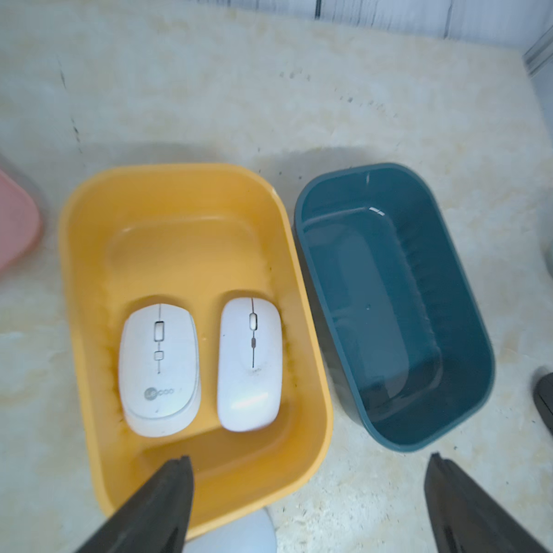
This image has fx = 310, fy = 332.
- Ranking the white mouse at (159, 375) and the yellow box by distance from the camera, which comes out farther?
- Of the white mouse at (159, 375) and the yellow box, the one sitting further away is the yellow box.
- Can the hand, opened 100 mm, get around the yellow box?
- No.
